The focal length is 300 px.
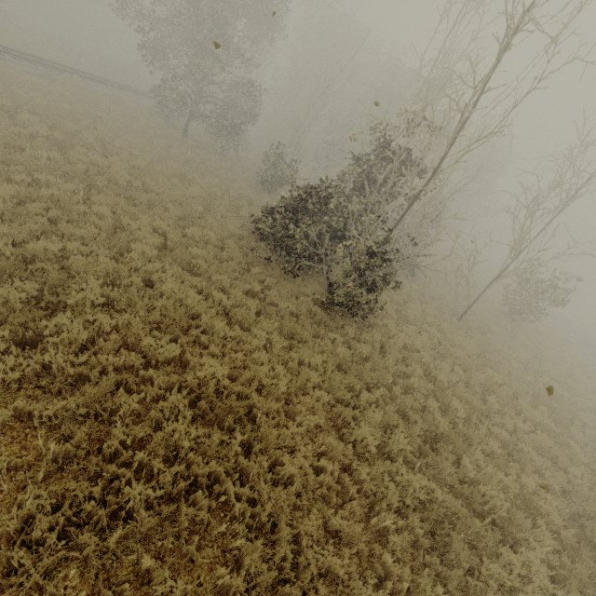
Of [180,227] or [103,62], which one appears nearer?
[180,227]

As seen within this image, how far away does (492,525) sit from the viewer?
258 inches

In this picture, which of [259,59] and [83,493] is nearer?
[83,493]

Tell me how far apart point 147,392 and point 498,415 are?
10.7m

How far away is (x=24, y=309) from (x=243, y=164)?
23188 millimetres

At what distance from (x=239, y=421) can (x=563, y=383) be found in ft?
57.3

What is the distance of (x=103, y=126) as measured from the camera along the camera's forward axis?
625 inches

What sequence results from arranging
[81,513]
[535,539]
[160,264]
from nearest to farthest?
[81,513] < [535,539] < [160,264]

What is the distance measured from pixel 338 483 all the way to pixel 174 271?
6.70 meters

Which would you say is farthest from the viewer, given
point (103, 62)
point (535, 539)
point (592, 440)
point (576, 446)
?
point (103, 62)

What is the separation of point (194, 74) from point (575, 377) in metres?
30.2

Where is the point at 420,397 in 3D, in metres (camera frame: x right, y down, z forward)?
(3.56, 2.89, 8.67)

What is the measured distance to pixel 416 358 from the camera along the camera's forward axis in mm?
10422

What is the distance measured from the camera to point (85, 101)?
63.1 ft

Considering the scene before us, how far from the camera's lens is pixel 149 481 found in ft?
14.5

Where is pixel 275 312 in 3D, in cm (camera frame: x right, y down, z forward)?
(-70, 44, 910)

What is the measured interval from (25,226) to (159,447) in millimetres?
6269

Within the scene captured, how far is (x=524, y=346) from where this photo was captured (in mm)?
17266

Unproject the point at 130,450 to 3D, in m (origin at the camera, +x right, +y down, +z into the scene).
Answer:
(-2.62, 2.38, 4.66)

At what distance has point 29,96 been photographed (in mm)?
15641

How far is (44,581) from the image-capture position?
313cm

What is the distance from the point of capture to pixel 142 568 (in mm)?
3539

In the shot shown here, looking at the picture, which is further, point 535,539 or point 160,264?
point 160,264
